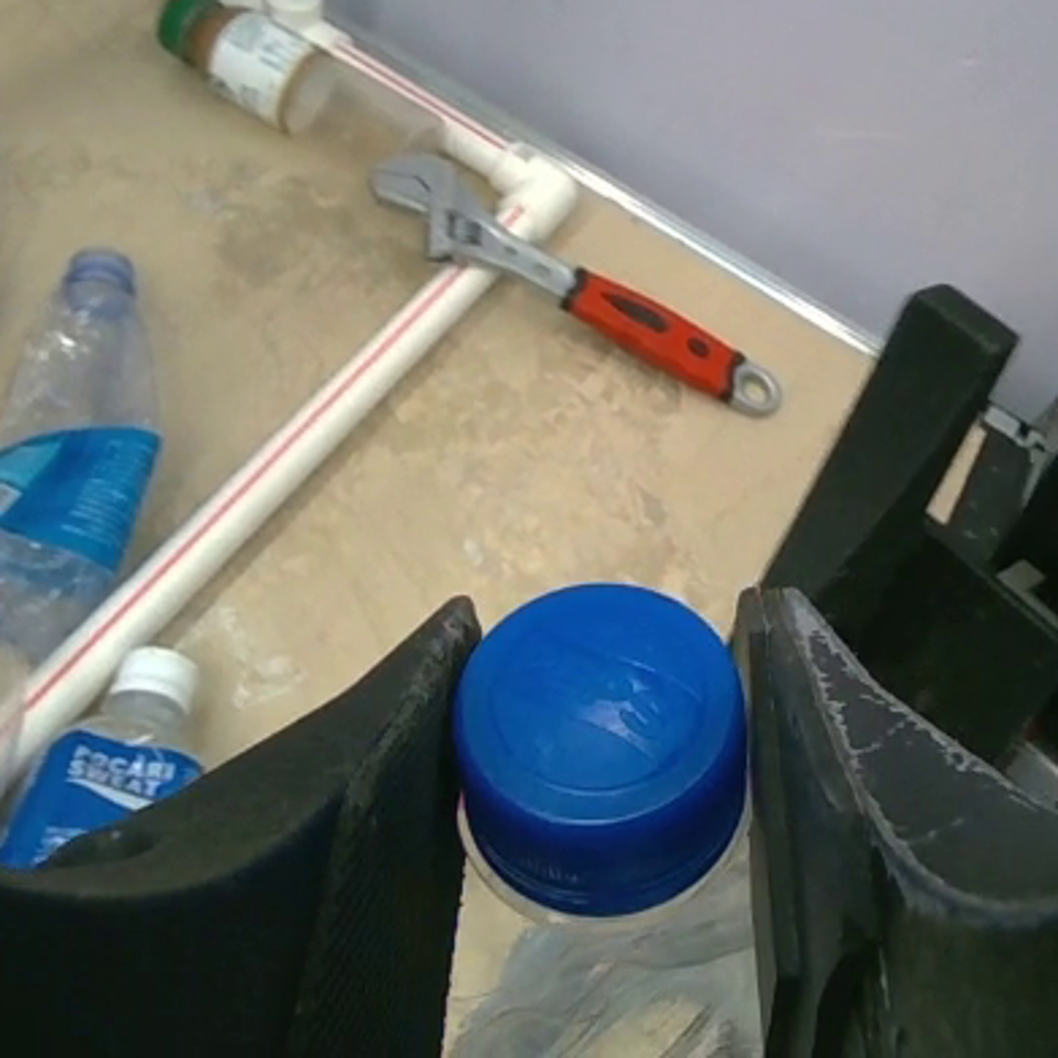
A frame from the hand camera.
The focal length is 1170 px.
Tell me if the blue cap located at (x=602, y=721) would slide into a 5 centimetres opening without touching the sides. (Y/N)
Y

From where this photo was taken, how far away is the blue cap located at (x=602, y=721)? Give it in cm. Spell it out.
eleven centimetres

Tell me which of the blue-labelled bottle located at (x=28, y=550) and the green cap located at (x=185, y=4) is more distant from the lens.
the green cap

